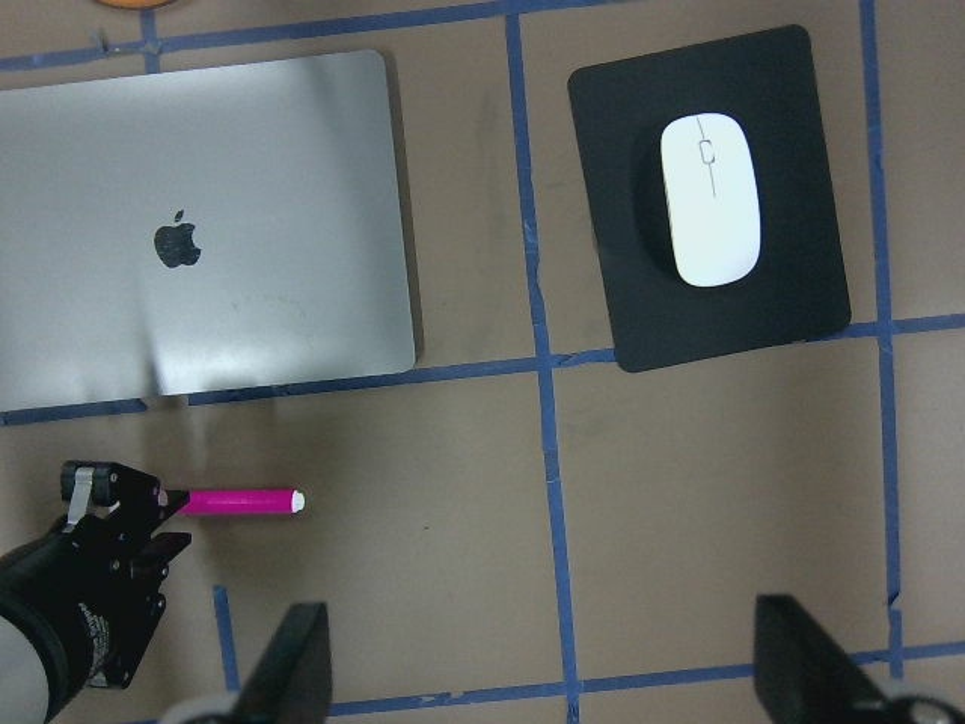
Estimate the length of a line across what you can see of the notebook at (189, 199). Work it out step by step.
Real span ≈ 21.5 cm
Edges: (177, 72), (209, 389)
Span in the image = √((209 - 177)² + (389 - 72)²) = 319 px
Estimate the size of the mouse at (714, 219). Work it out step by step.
Real span ≈ 11.3 cm
Edges: (700, 113), (723, 284)
Span in the image = √((723 - 700)² + (284 - 113)²) = 173 px
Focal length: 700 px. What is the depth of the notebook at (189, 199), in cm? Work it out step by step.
Distance from the camera = focal length · real span / span in the image = 700 · 21.5 / 319 = 47.2 cm
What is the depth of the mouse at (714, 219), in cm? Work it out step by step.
Distance from the camera = focal length · real span / span in the image = 700 · 11.3 / 173 = 45.7 cm
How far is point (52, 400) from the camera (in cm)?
49.0
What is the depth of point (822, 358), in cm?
49.2
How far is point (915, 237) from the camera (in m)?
0.484
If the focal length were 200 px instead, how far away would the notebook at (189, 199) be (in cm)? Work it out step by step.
Distance from the camera = focal length · real span / span in the image = 200 · 21.5 / 319 = 13.5 cm
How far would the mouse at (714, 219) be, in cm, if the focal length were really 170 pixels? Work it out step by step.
Distance from the camera = focal length · real span / span in the image = 170 · 11.3 / 173 = 11.1 cm
